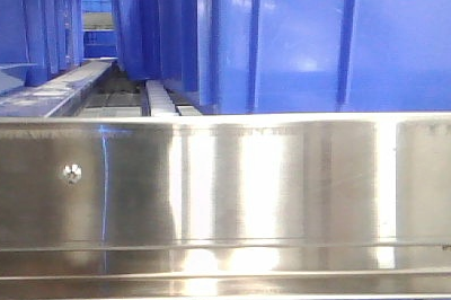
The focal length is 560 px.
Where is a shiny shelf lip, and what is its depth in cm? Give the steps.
Location: (146, 204)
Edges: (144, 121), (146, 296)
Size in the image = √((146 − 144)² + (296 − 121)²) = 175 px
True size ≈ 9.2 cm
Distance = focal length × true size / size in the image = 560 × 9.2 / 175 = 29.4 cm
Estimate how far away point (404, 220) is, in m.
0.28
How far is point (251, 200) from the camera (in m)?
0.28
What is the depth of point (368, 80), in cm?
34.0
